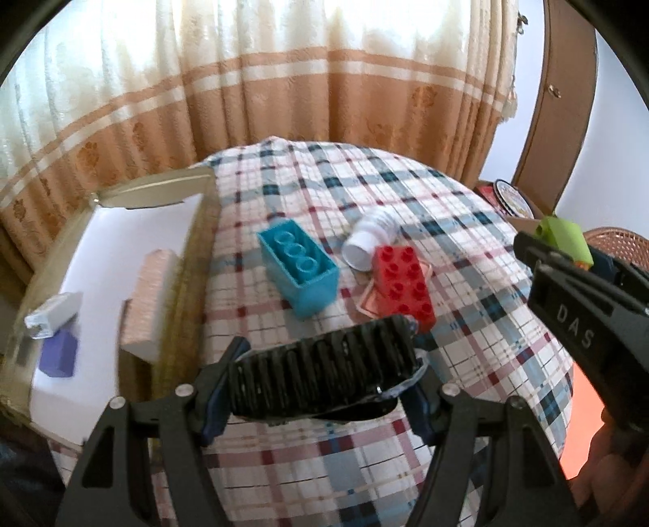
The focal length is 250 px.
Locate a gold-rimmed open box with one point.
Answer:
(183, 284)

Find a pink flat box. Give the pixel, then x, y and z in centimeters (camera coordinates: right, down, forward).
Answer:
(371, 304), at (3.8, 1.9, 17.0)

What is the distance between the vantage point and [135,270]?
0.632 feet

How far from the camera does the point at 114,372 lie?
129 mm

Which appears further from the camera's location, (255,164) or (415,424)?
(255,164)

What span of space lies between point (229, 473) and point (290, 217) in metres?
0.231

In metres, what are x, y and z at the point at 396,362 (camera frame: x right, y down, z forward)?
(0.025, 0.027, 0.073)

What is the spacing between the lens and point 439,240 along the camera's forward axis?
0.232 meters

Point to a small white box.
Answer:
(55, 314)

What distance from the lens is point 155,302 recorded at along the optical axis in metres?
0.125

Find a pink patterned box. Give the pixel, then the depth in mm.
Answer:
(148, 300), 126 mm

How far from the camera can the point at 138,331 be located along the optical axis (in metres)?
0.112

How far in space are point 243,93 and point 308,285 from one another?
0.501 meters

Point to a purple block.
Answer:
(61, 353)

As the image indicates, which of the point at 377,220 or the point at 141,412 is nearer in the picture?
the point at 141,412

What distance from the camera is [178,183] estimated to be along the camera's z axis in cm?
25.0

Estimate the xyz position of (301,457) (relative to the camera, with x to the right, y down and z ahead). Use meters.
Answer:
(-0.009, 0.104, 0.117)

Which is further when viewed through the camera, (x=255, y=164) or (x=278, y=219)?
(x=255, y=164)

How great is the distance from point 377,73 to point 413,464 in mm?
745

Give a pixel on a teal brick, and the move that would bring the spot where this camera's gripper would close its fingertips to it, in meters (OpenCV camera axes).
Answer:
(300, 272), offset (-0.010, -0.038, 0.027)

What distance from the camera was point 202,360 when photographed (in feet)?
0.504

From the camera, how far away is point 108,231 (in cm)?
22.0

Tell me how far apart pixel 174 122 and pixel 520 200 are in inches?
50.96
